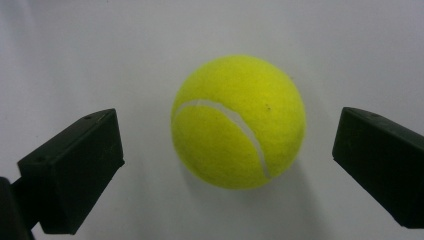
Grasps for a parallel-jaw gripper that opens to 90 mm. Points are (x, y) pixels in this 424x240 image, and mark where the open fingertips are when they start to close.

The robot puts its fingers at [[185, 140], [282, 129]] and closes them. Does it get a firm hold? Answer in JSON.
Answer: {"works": false, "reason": "too_narrow"}

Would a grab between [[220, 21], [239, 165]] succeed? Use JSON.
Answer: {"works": false, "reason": "finger_hits_object"}

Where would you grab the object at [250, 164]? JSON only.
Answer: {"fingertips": [[156, 112], [316, 139]]}

